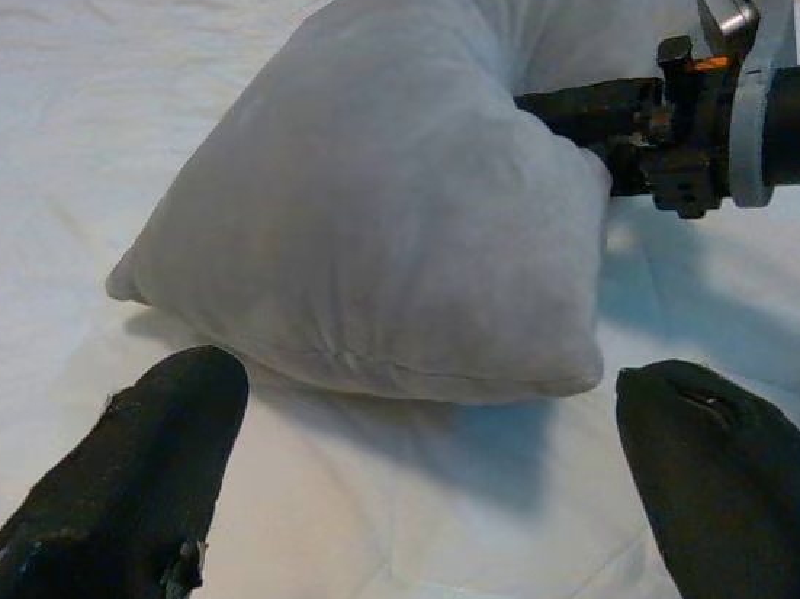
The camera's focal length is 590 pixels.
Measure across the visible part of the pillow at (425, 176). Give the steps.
True span ≈ 17.3 cm
Opposite edges: (205, 140), (605, 206)
Span in pixels = sqrt((605 - 205)^2 + (206 - 140)^2) = 405 px
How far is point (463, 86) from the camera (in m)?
0.23
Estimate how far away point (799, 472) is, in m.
0.07
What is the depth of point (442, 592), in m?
0.24
